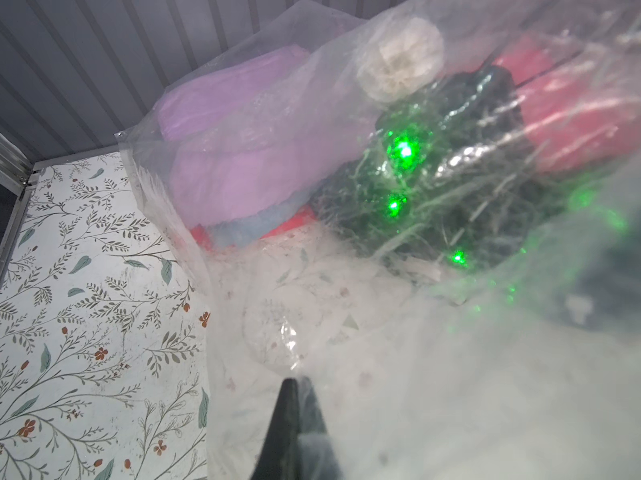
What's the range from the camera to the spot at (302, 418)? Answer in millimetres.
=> 76 mm.
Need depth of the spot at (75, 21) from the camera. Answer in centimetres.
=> 33.4 cm.
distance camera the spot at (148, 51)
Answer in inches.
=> 15.3 in.
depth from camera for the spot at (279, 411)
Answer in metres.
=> 0.076 m.
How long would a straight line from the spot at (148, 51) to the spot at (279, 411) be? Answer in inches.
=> 20.2 in.
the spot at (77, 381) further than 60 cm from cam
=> No.
